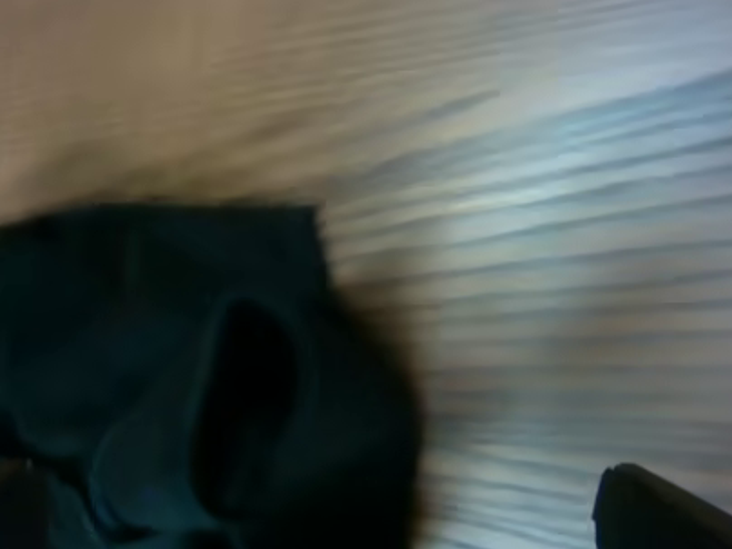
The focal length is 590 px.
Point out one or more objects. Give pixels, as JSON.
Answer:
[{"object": "garment", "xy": [154, 363]}]

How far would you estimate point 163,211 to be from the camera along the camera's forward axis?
0.767 feet

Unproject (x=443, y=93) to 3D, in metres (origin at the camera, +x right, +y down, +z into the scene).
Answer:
(0.025, -0.060, 0.197)

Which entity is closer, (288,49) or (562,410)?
(562,410)

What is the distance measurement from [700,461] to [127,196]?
230 millimetres

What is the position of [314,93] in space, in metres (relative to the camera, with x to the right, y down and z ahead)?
(-0.019, -0.066, 0.213)

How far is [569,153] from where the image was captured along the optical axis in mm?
185

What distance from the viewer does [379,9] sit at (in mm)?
202

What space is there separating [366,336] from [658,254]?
0.10 m

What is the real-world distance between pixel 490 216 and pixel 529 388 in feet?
0.19

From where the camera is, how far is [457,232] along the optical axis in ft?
0.65

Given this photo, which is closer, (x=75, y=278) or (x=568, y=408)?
(x=568, y=408)

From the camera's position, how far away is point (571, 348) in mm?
189

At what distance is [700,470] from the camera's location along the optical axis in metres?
0.18

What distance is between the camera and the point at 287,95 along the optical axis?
21.7 cm

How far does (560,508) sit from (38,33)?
29.1 centimetres

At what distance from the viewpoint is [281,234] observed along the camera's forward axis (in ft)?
0.72

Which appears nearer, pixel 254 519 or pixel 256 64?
pixel 254 519
